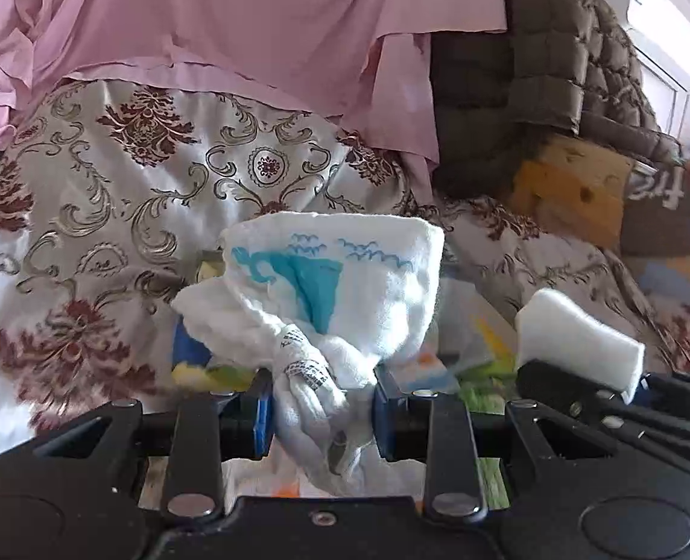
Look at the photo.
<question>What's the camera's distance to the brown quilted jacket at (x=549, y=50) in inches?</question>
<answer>26.2</answer>
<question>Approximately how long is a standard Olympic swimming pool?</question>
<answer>Fifty metres</answer>
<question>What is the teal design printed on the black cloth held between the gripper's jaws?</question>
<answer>The cloth bearing the teal design is white, not black, and the design resembles a whale's tail.</answer>
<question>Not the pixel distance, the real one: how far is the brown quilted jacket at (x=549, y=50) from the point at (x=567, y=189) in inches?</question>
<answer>9.9</answer>
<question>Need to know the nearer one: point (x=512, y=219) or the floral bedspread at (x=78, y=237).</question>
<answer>floral bedspread at (x=78, y=237)</answer>
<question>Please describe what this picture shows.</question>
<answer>A black gripper holds a bunched white cloth with a teal print in front of a floral-patterned fabric, with a pink cloth and a dark quilted item behind it.</answer>
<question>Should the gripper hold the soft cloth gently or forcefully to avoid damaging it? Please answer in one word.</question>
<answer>Gently</answer>
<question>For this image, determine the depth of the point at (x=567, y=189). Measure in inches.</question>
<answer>27.8</answer>
